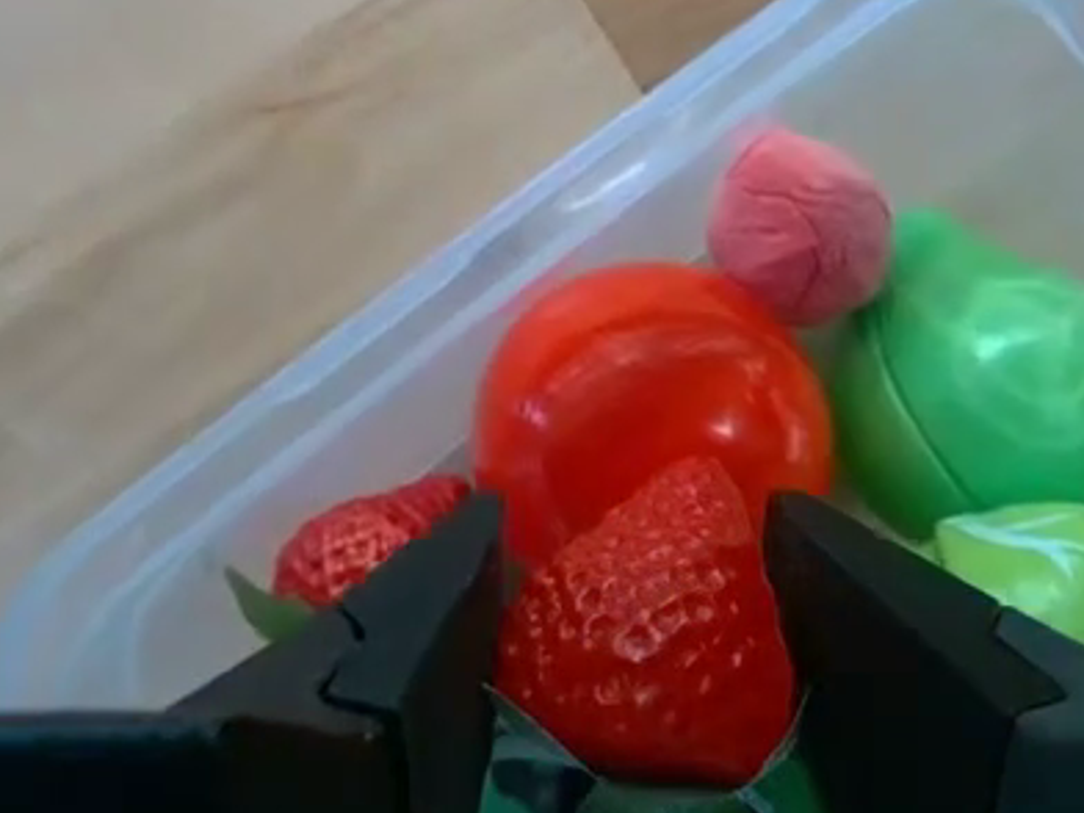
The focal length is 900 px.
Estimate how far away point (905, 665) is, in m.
0.071
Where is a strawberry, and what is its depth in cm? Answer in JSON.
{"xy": [642, 623], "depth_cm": 8.8}
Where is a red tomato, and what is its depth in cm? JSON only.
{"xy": [645, 388], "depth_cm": 12.1}
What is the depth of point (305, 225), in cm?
15.7
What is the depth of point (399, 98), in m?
0.160
